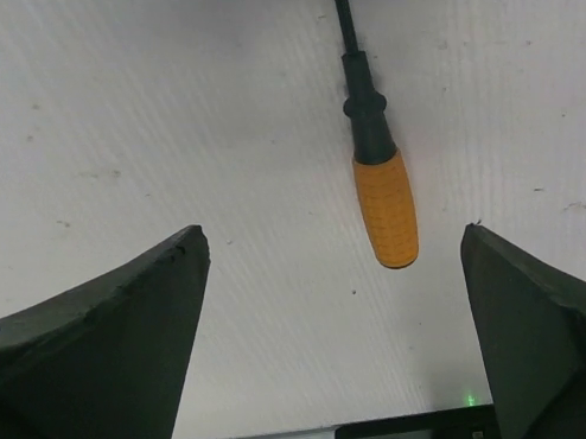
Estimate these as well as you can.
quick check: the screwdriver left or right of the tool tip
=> right
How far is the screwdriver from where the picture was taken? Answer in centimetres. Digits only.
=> 20.4
